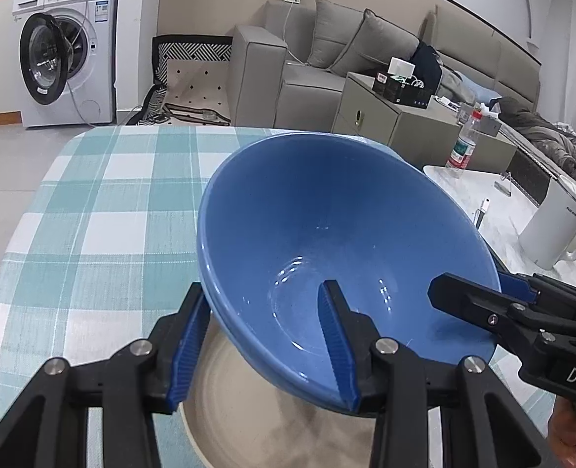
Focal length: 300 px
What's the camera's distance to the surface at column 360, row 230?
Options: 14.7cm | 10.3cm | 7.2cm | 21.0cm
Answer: 21.0cm
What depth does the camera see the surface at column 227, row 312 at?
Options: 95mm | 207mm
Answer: 95mm
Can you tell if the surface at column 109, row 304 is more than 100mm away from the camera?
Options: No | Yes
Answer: Yes
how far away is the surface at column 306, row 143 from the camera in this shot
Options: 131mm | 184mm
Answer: 184mm
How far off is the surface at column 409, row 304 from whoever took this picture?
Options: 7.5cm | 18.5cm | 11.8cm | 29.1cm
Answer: 18.5cm
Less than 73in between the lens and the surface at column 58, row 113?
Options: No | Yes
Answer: Yes
